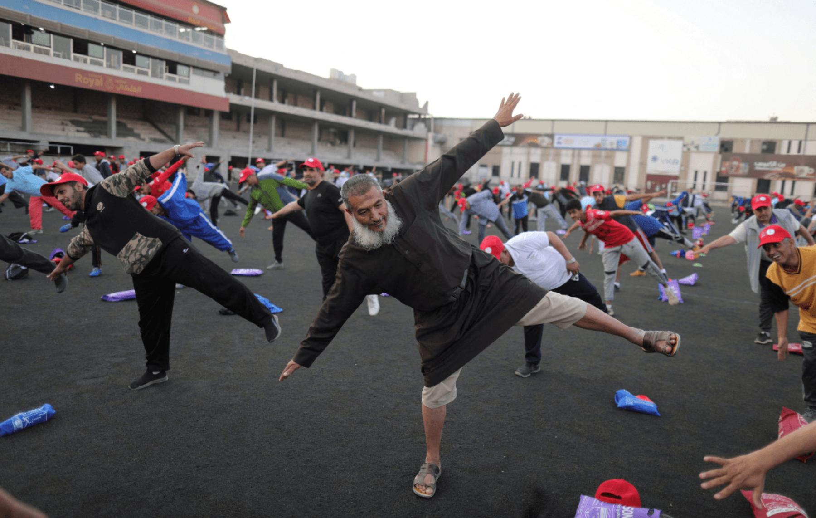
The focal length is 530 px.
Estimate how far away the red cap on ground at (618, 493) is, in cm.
292.6
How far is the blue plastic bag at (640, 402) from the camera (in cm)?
448.0
